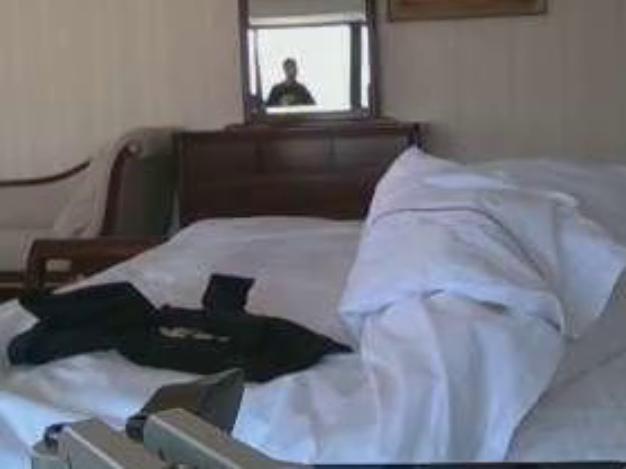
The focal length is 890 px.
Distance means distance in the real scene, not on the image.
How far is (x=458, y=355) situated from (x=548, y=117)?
3561 mm

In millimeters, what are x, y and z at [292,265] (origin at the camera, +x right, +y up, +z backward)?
(-38, -62, -1839)

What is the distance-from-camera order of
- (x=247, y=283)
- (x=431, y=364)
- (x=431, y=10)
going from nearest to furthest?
(x=431, y=364) < (x=247, y=283) < (x=431, y=10)

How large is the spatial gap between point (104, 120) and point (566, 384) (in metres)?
3.930

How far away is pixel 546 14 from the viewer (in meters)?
4.215

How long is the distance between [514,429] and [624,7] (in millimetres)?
3733

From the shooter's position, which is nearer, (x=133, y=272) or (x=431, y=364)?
(x=431, y=364)

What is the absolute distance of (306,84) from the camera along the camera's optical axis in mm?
4448

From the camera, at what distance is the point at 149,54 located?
4.609 meters

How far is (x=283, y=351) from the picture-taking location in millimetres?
1154

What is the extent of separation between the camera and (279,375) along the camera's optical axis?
1095mm

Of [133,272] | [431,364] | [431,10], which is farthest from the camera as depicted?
[431,10]

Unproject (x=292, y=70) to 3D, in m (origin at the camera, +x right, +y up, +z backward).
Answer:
(-0.096, 0.829, -4.450)

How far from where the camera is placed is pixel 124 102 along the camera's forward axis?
4.667 meters

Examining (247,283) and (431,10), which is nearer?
(247,283)

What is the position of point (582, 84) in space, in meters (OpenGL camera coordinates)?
(1.329, 0.743, -4.231)

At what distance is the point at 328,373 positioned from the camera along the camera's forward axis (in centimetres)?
105.2

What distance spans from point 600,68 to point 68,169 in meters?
2.783

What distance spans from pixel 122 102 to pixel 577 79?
2329mm

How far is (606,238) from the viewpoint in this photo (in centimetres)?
119.0

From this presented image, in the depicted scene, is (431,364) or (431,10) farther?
(431,10)

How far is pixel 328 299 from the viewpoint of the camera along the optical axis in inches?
59.99

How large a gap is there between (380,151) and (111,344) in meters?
2.900
